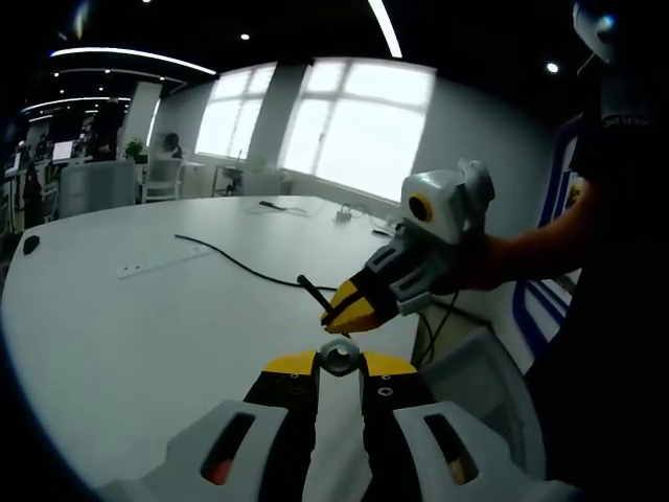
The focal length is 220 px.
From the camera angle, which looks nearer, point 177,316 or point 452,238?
point 452,238

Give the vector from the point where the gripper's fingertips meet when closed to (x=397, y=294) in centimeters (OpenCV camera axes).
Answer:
(4.7, -2.3, 6.8)

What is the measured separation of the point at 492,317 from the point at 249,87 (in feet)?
17.182

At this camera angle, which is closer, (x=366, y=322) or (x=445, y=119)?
(x=366, y=322)

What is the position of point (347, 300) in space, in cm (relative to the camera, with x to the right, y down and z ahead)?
(0.9, 4.5, 20.7)

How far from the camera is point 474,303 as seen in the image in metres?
2.133

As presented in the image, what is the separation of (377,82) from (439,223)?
118.64 inches

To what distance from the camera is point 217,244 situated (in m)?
0.619

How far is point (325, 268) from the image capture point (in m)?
0.695

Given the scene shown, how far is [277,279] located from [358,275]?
1.212 feet

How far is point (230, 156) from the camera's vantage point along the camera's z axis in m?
3.398

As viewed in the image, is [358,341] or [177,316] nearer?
[177,316]

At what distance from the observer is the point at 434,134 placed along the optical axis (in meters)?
2.044

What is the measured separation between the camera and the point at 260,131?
3.004 meters

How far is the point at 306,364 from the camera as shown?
0.094m

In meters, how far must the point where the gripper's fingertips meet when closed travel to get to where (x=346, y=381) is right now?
0.243

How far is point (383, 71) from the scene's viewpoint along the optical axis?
6.982 ft

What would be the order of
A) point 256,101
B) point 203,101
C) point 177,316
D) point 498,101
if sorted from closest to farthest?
1. point 177,316
2. point 498,101
3. point 256,101
4. point 203,101

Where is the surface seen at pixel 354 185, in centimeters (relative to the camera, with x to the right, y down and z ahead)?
(20.1, -83.2, 262.8)

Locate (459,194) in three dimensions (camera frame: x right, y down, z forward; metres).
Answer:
(0.099, -0.048, 0.157)

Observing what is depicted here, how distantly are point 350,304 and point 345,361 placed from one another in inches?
3.76

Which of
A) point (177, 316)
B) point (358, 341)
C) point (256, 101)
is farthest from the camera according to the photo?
point (256, 101)

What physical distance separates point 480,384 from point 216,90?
18.892ft

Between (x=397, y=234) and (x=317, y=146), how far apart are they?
289.5 centimetres

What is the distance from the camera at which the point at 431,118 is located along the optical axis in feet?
6.602

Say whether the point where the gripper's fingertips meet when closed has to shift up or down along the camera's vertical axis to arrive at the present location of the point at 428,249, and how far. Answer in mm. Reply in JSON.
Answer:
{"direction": "up", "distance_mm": 62}

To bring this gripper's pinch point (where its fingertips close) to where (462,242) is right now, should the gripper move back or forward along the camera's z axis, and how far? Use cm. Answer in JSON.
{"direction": "forward", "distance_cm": 5.0}
